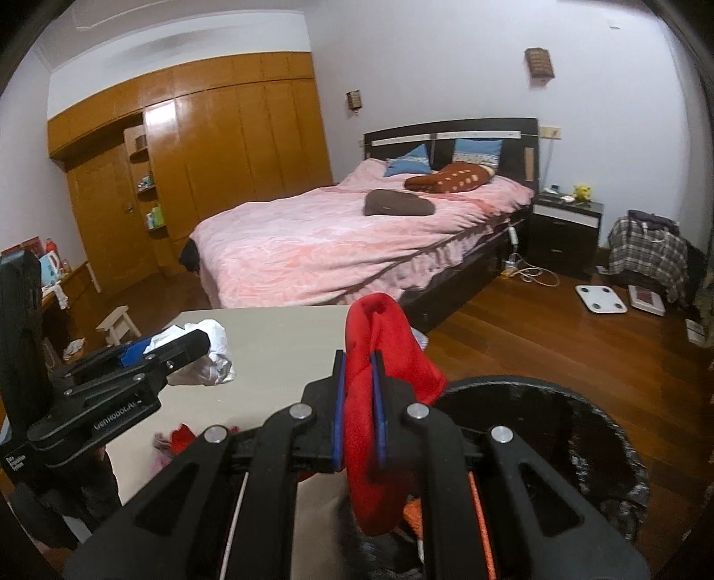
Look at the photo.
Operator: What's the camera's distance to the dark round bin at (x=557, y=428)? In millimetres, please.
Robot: ~263 mm
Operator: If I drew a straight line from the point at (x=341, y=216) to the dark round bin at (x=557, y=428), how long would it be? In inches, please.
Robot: ~46.4 in
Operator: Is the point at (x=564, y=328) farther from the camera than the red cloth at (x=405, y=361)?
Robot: yep
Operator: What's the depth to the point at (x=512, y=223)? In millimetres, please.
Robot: ~1470 mm
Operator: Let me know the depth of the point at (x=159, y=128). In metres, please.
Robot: ~2.004 m
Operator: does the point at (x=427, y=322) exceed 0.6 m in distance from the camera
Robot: yep
